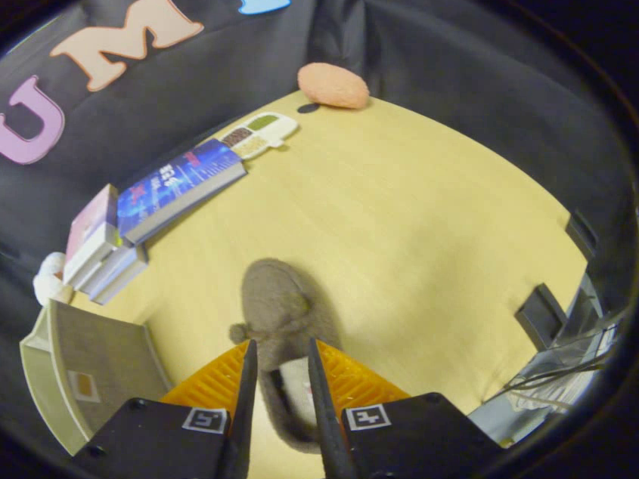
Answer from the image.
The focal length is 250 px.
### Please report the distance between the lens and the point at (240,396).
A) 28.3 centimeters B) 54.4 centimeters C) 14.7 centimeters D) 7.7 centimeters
D

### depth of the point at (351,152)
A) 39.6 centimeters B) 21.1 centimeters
A

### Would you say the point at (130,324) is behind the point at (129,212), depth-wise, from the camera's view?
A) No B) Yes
A

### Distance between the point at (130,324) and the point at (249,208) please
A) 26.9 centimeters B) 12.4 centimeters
A

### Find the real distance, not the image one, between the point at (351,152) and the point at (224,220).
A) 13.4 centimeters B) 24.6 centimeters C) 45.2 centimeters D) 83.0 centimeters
B

